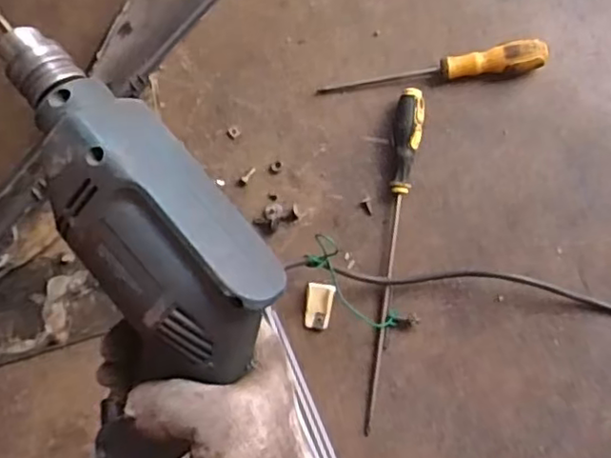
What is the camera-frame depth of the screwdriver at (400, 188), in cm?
62.7
